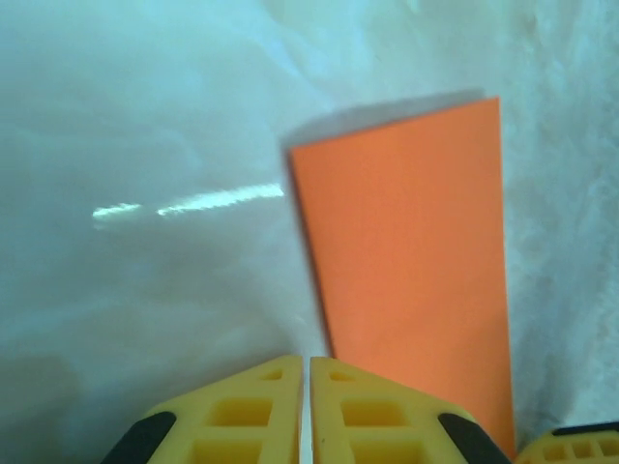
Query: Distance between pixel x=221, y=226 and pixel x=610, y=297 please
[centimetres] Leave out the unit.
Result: 30.4
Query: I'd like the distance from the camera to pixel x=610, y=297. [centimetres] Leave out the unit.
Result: 26.7
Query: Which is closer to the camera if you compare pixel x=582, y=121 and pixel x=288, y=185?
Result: pixel x=288, y=185
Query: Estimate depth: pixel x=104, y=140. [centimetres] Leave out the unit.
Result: 6.6
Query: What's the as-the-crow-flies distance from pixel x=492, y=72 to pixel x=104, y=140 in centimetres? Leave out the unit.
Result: 14.0
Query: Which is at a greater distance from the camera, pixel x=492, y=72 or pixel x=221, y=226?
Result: pixel x=492, y=72
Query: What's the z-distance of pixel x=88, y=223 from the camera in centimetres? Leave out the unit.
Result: 6.6
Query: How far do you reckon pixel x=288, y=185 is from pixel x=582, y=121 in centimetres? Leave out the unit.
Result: 20.2
